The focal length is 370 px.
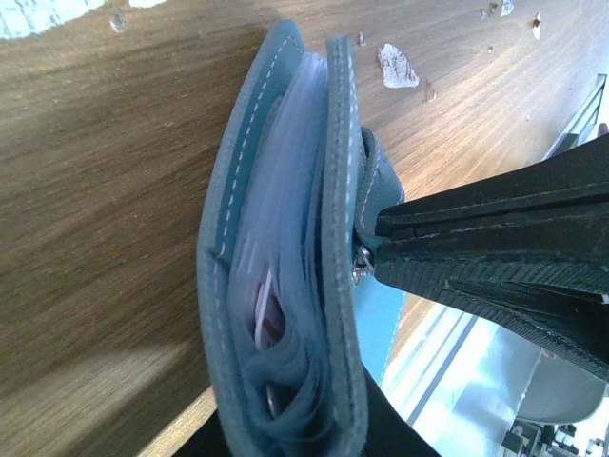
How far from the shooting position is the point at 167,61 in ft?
0.23

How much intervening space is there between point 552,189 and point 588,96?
21.16 inches

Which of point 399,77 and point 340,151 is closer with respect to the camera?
point 340,151

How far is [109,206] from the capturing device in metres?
0.07

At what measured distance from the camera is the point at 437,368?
24.6 cm

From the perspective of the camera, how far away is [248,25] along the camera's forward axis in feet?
0.26

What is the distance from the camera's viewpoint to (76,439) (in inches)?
2.87

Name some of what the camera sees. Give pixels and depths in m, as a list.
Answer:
- red-printed credit card (266, 309): 0.062 m

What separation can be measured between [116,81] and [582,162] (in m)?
0.09

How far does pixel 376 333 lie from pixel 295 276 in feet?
0.17

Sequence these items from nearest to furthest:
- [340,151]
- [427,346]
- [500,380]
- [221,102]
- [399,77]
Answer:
[340,151] → [221,102] → [399,77] → [427,346] → [500,380]

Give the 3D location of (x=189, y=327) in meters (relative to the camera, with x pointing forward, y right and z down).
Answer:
(0.087, -0.027, 0.022)

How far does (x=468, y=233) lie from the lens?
0.237ft

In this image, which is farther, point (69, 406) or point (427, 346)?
point (427, 346)

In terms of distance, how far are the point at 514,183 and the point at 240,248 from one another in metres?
0.05

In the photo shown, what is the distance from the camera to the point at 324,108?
7.2 centimetres

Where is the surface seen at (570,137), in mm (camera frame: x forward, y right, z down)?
(418, 302, -107)

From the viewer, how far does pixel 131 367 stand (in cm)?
7.8
